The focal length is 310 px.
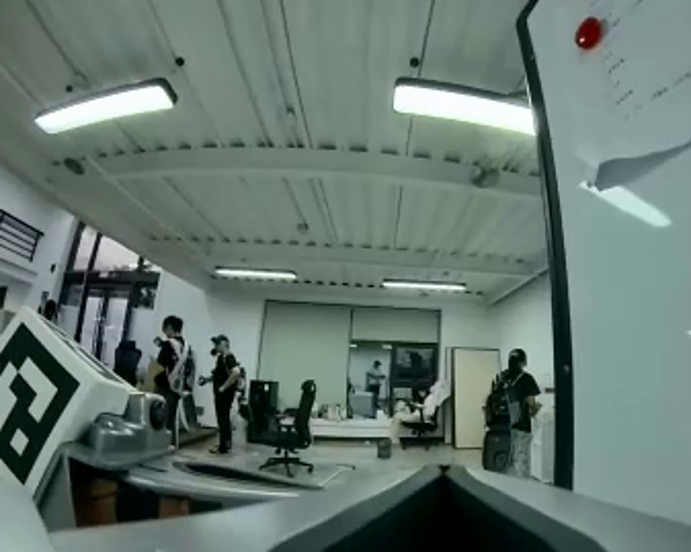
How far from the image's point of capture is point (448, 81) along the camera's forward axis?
1.61 meters

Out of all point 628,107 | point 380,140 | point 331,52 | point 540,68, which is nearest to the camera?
point 628,107

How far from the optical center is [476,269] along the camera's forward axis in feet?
12.50

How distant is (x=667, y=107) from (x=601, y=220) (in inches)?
3.43

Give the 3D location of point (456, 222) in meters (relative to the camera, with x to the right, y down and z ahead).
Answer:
(1.129, -0.586, 3.121)

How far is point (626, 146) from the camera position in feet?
0.47

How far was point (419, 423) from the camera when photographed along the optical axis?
174.13 inches

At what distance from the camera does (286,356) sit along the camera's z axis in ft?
15.85

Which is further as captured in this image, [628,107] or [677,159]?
[628,107]

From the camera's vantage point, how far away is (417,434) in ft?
14.55

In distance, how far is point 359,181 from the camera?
2.74 m

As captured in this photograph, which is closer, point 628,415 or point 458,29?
point 628,415

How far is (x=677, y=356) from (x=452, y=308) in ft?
15.36

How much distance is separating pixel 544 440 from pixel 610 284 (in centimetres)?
371.2

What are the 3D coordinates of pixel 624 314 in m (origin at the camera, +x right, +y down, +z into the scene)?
(0.165, 0.020, 0.135)

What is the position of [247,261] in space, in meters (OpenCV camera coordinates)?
(-1.317, -0.199, 4.354)

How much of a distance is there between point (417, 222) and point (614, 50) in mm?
3188

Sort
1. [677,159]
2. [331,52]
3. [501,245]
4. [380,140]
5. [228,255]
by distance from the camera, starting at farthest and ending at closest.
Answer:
[228,255]
[501,245]
[380,140]
[331,52]
[677,159]

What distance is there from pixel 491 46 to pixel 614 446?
1859 mm

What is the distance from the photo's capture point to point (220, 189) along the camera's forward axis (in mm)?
3105

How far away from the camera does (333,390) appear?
4.63 m

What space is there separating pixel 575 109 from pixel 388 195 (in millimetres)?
2738

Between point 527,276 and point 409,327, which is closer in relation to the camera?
point 527,276
